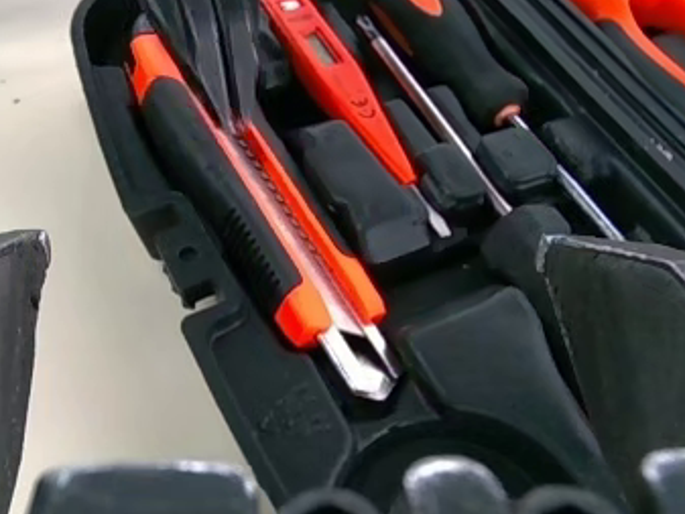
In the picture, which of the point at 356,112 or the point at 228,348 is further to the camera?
the point at 356,112

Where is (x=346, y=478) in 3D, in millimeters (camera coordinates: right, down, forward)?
(1, 49, 182)

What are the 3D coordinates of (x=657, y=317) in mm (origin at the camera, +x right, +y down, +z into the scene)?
(30, 6, 82)

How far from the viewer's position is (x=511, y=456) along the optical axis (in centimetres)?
19.4

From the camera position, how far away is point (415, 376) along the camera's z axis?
202mm

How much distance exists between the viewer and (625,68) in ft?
0.848

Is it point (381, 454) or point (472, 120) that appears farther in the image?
point (472, 120)

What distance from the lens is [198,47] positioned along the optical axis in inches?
8.72

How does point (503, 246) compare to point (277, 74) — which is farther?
point (277, 74)

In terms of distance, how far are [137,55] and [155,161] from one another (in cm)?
3.9

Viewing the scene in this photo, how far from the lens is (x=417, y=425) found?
0.196 m

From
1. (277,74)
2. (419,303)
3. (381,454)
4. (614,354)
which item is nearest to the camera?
(614,354)

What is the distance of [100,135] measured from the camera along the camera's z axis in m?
0.224

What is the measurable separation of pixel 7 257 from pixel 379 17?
22.0 cm

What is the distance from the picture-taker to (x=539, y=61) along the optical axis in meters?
0.263

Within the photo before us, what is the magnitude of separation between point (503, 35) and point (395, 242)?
0.298 feet

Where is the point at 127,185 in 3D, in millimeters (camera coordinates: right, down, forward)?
(-59, -20, 217)

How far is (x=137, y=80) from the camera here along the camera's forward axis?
0.798ft

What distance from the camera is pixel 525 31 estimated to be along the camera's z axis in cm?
26.6

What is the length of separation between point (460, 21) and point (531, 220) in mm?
82

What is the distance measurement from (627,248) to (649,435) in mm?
19

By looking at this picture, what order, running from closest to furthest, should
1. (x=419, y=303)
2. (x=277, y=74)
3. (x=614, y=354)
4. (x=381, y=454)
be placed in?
1. (x=614, y=354)
2. (x=381, y=454)
3. (x=419, y=303)
4. (x=277, y=74)

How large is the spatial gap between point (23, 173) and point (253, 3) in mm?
94
